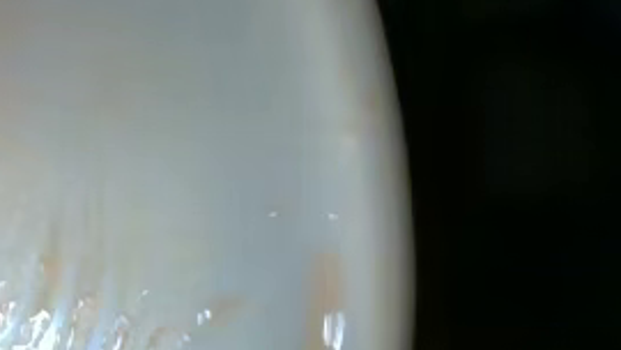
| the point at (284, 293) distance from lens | 4.0 inches |
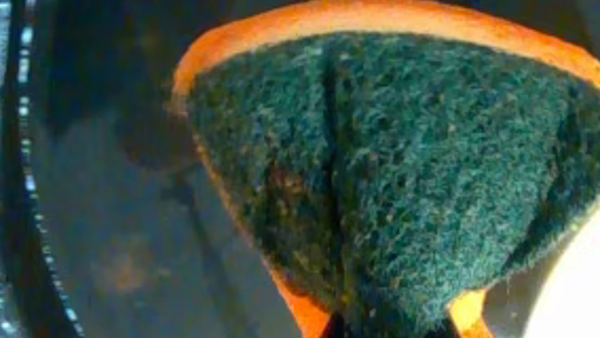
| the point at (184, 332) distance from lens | 8.0 inches |
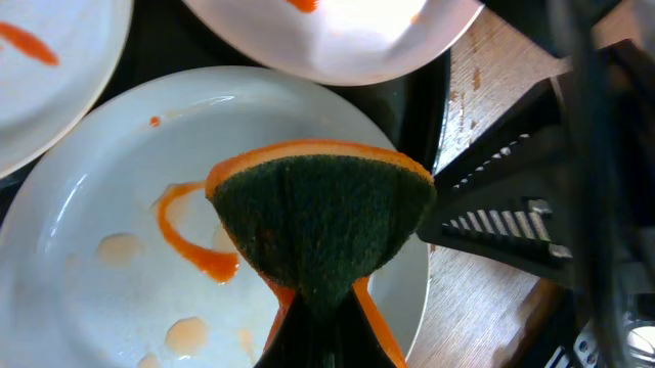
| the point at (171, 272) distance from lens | 6.1 inches |
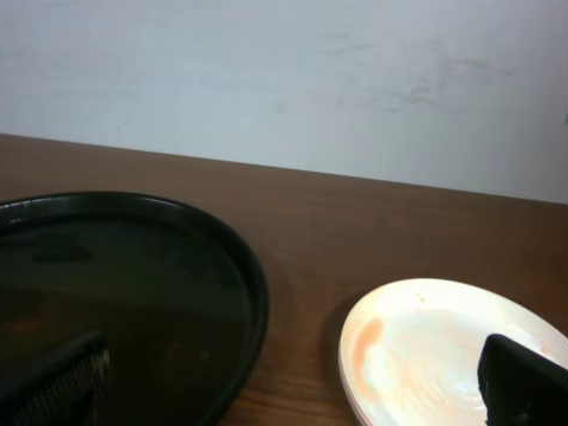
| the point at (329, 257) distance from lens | 16.7 inches |
